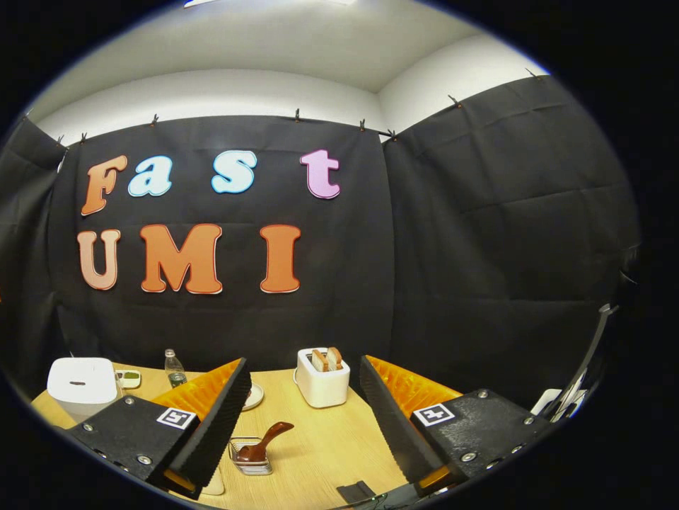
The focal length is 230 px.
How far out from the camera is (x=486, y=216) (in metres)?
0.722

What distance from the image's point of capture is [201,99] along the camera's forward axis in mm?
810

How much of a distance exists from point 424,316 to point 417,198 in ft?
1.991

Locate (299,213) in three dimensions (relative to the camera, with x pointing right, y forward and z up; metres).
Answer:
(-0.168, 0.950, 0.202)

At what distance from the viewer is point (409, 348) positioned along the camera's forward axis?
935mm

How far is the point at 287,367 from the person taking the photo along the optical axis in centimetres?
88.0

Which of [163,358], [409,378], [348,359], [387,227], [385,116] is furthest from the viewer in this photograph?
[385,116]

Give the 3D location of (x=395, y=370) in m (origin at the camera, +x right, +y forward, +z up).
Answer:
(0.037, 0.120, -0.079)

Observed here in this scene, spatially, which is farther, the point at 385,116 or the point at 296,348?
the point at 385,116

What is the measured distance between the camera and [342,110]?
1411mm

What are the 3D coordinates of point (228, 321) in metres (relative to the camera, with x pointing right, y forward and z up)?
(-0.439, 0.797, -0.307)

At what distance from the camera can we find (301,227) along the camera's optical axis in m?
0.950

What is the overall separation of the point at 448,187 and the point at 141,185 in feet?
4.388

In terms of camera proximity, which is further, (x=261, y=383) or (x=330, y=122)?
(x=330, y=122)

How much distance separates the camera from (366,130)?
1157 millimetres

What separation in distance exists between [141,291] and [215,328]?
36.9 centimetres

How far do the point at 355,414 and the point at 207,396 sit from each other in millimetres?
602

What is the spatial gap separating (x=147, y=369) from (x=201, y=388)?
3.175 ft

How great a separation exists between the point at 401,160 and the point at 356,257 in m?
0.645

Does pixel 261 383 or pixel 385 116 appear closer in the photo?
pixel 261 383

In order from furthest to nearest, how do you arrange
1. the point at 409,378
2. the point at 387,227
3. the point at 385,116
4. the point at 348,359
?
the point at 385,116 → the point at 387,227 → the point at 348,359 → the point at 409,378

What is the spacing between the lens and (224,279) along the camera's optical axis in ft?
2.635

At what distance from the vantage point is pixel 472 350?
2.249 ft
